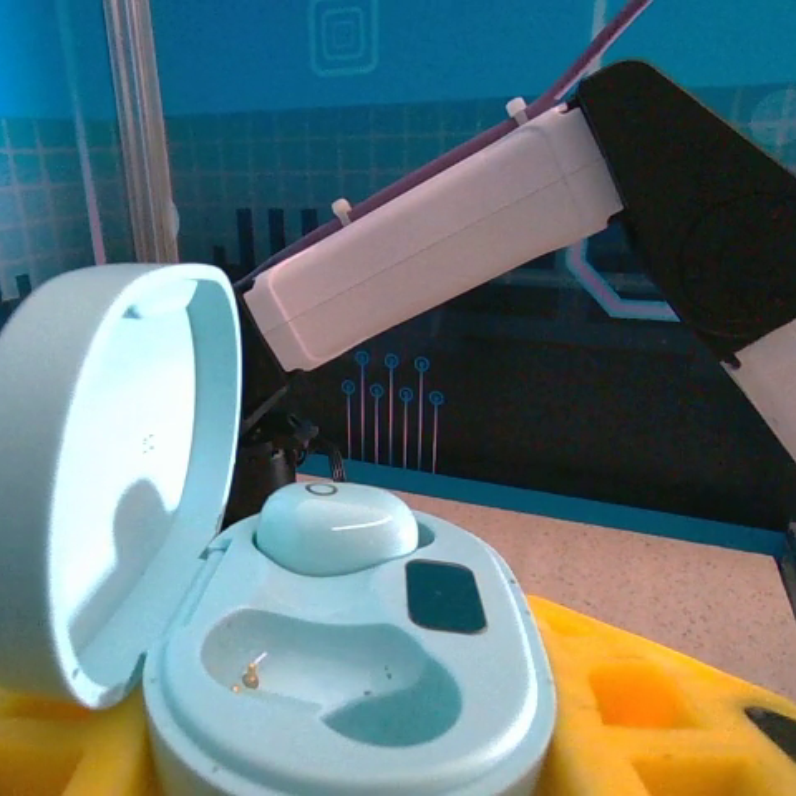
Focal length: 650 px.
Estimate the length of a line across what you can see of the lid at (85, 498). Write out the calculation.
Actual span: about 3.7 cm
Edge pixels: (39, 693), (141, 265)
Span in the image = sqrt((141 - 39)^2 + (693 - 265)^2) = 440 px
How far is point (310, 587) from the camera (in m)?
0.070
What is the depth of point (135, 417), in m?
0.077
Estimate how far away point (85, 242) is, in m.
0.733
